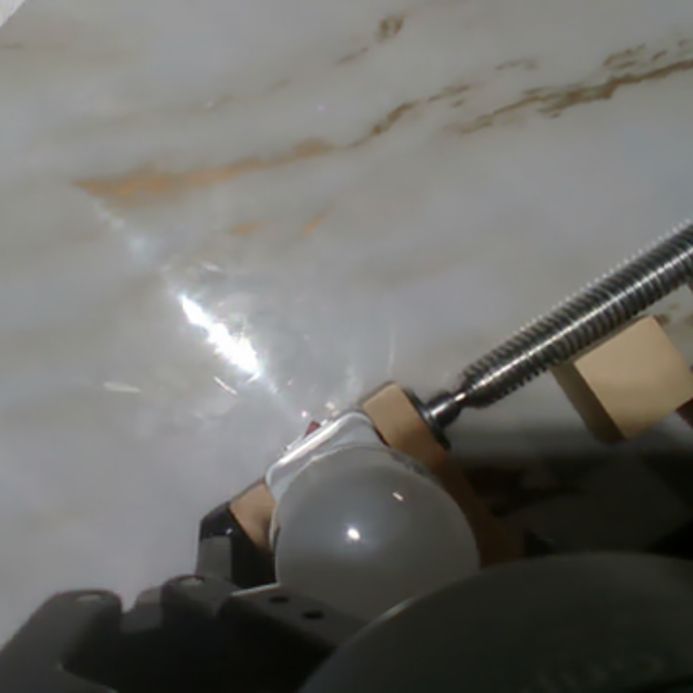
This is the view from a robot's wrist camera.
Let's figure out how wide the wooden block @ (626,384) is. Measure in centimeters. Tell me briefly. The breadth of the wooden block @ (626,384) is about 3.7 cm.
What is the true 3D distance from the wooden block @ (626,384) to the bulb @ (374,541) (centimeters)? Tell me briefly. The wooden block @ (626,384) and the bulb @ (374,541) are 13.8 cm apart.
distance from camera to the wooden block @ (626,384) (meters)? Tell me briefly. From the viewpoint of this photo, the wooden block @ (626,384) is 0.282 m away.
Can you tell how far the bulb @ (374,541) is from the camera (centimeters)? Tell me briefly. The camera sees the bulb @ (374,541) at a depth of 18.9 cm.
